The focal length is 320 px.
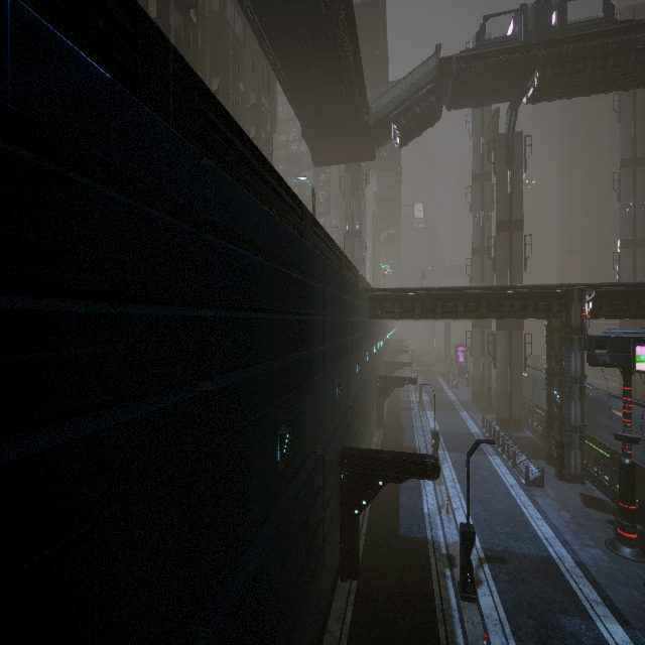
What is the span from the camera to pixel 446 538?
14.7 meters

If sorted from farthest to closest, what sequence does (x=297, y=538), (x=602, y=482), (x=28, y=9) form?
(x=602, y=482) > (x=297, y=538) > (x=28, y=9)

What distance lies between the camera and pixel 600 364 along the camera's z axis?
1483cm

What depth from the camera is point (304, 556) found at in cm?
808

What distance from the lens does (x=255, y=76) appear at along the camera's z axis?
28.8m

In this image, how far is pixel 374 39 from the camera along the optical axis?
3566 cm

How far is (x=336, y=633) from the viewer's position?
10.2m

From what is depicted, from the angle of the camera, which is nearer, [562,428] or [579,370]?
[579,370]

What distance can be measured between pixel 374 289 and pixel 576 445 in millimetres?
15619

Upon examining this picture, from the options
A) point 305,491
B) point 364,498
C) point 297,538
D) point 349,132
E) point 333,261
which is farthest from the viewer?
point 349,132

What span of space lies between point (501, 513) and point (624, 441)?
6.65m

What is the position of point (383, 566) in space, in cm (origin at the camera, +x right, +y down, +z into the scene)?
(246, 988, 1303)

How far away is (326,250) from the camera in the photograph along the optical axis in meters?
12.1

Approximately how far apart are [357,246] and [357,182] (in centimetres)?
820

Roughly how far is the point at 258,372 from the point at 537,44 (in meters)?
32.2

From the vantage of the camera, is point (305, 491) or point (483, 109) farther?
point (483, 109)

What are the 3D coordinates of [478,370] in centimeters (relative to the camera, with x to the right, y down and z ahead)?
(1916, 589, 3969)

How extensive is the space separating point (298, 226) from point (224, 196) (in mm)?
4712

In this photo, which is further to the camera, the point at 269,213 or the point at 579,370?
the point at 579,370

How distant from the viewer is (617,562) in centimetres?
1325

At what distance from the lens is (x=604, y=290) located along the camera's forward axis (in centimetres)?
1886

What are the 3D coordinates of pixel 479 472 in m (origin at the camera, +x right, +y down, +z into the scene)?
(10.34, 9.88, 21.28)

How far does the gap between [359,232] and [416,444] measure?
27.9m
